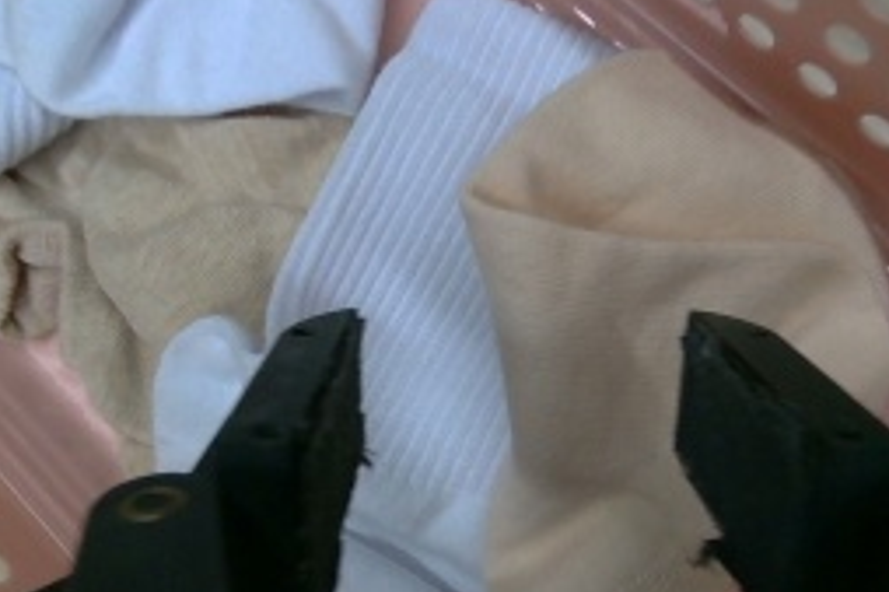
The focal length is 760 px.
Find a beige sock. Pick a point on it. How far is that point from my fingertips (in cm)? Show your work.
Where the fingertips would meet: pixel (517, 366), depth ~ 11.2 cm
Beige sock: pixel (652, 211), depth ~ 12.5 cm
Forward = object depth - fingertip depth = 12.5 - 11.2 = 1.3 cm
Right of the fingertips ~ 2.3 cm
Down from the fingertips ~ -2.5 cm
Total distance = sqrt(forward**2 + right**2 + down**2) = sqrt(1.3**2 + 2.3**2 + (-2.5)**2) = 3.6 cm
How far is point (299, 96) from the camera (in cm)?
16.4
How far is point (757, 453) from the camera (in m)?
0.077
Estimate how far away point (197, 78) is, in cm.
16.4
